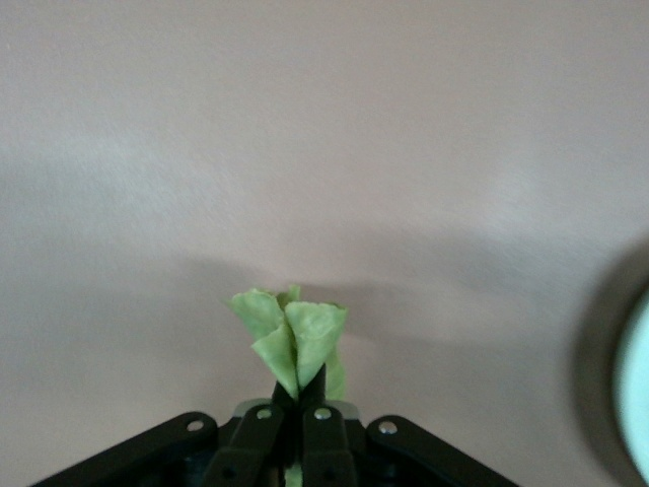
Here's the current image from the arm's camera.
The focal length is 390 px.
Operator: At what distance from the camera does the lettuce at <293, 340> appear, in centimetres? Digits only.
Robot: 15.3
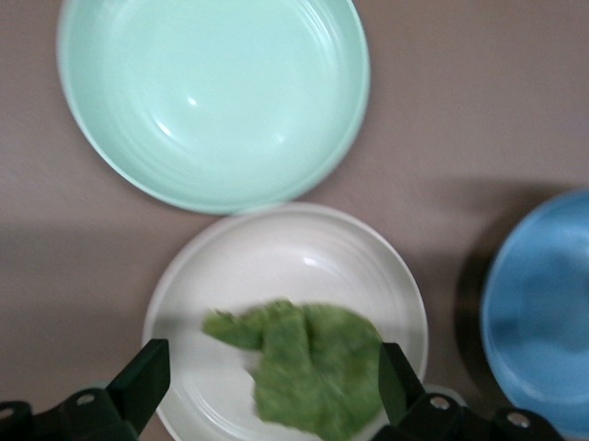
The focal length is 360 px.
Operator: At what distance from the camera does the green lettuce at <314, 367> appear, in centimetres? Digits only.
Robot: 25.6
